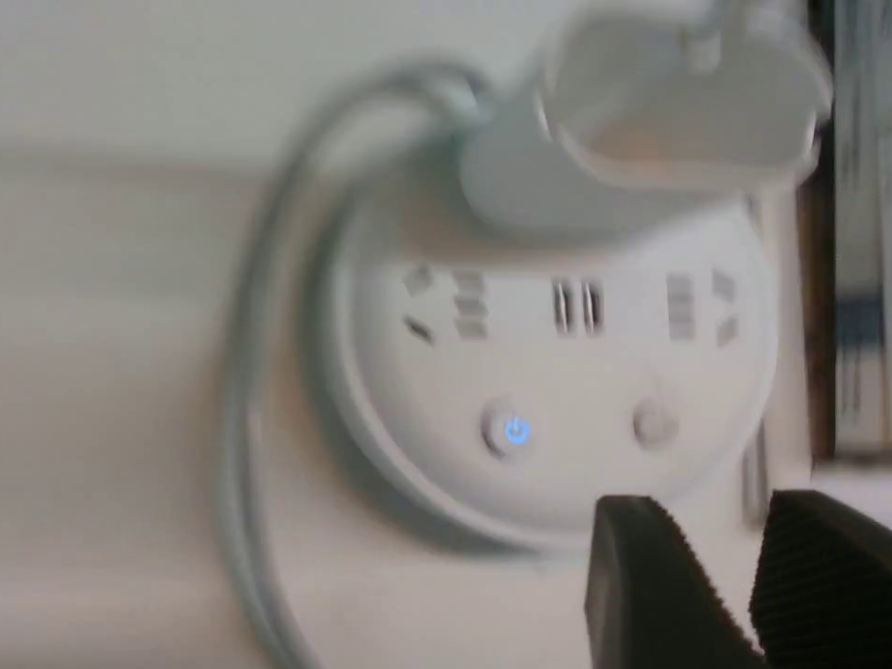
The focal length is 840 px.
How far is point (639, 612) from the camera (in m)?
0.089
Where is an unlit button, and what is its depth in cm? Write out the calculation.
Position in the image: (651, 425)
Opposite edges: (635, 408), (668, 441)
Apparent size = √((668 − 635)² + (441 − 408)²) = 47 px
Real size ≈ 1.4 cm
Depth = focal length × real size / apparent size = 840 × 1.4 / 47 = 25.0 cm
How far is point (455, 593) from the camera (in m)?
0.261
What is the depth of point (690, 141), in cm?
22.1
